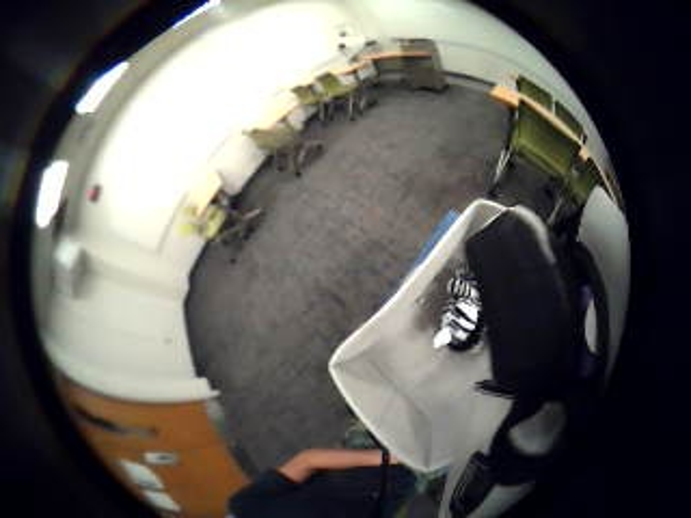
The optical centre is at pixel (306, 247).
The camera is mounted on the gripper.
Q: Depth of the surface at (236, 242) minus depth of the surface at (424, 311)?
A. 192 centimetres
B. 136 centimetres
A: A
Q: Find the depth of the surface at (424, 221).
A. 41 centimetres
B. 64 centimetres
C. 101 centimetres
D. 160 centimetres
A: C
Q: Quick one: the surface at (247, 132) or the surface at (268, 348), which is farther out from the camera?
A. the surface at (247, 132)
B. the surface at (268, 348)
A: A
